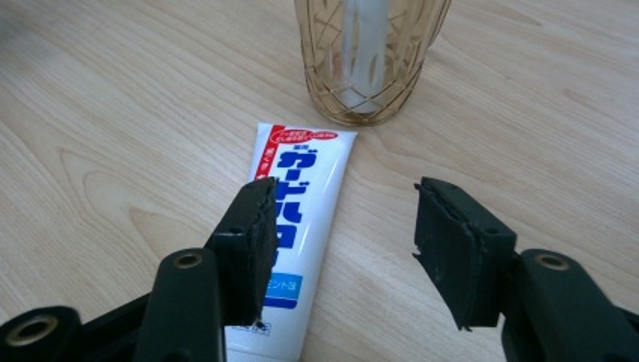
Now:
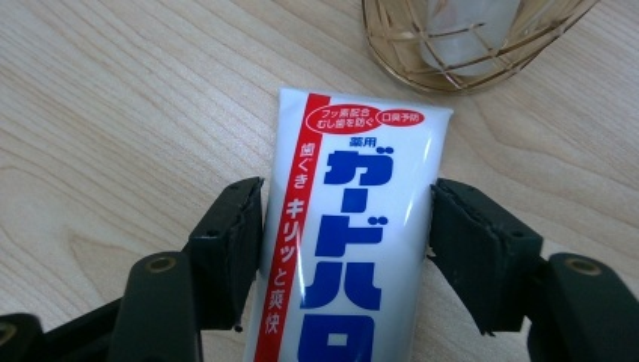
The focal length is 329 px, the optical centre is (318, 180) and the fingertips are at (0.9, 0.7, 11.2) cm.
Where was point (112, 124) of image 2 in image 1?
[159, 147]
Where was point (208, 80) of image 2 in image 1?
[217, 121]
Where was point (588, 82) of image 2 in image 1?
[443, 117]
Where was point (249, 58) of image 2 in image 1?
[242, 109]
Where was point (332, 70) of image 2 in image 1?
[290, 114]
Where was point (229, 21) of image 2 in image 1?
[231, 90]
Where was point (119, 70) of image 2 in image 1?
[165, 117]
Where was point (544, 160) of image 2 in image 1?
[416, 161]
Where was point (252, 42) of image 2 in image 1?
[244, 101]
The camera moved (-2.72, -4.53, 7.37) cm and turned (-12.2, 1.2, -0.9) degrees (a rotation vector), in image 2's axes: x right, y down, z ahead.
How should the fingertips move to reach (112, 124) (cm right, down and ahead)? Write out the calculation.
In image 1: (159, 147)
Lens distortion: small
Without the rotation = (159, 147) rotated by (12.2, -1.2, 0.9) degrees = (144, 70)
Disparity in y = 70 - 124 = -54 px
Pixels from centre = 70 - 180 = -110 px
Depth = (focal length * move down - pixels from centre * move ahead) / disparity = (329 * (-4.53) - (-110) * 7.37) / (-54) = (-1490.37 - (-810.7)) / (-54) = -679.67 / (-54) = 12.6 cm
Right of the camera = (x - centre x) * depth / focal length = (112 - 318) * 12.6 / 329 = -7.9 cm
Down from the camera = (y - centre y) * depth / focal length = (124 - 180) * 12.6 / 329 = -2.1 cm
Offset = (right, down, depth) - fingertips = (-7.9, -2.1, 12.6) - (0.9, 0.7, 11.2) = (-8.8, -2.8, 1.4) cm
Between the fingers? no
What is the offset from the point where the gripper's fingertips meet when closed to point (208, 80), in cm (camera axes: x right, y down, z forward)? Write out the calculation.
In image 1: (217, 121)
Lens distortion: small
Without the rotation = (217, 121) rotated by (12.2, -1.2, 0.9) degrees = (204, 42)
Disparity in y = 42 - 80 = -38 px
Pixels from centre = 42 - 180 = -138 px
Depth = (focal length * move down - pixels from centre * move ahead) / disparity = (329 * (-4.53) - (-138) * 7.37) / (-38) = (-1490.37 - (-1017.06)) / (-38) = -473.31 / (-38) = 12.5 cm
Right of the camera = (x - centre x) * depth / focal length = (208 - 318) * 12.5 / 329 = -4.2 cm
Down from the camera = (y - centre y) * depth / focal length = (80 - 180) * 12.5 / 329 = -3.8 cm
Offset = (right, down, depth) - fingertips = (-4.2, -3.8, 12.5) - (0.9, 0.7, 11.2) = (-5.1, -4.5, 1.3) cm
Between the fingers? no
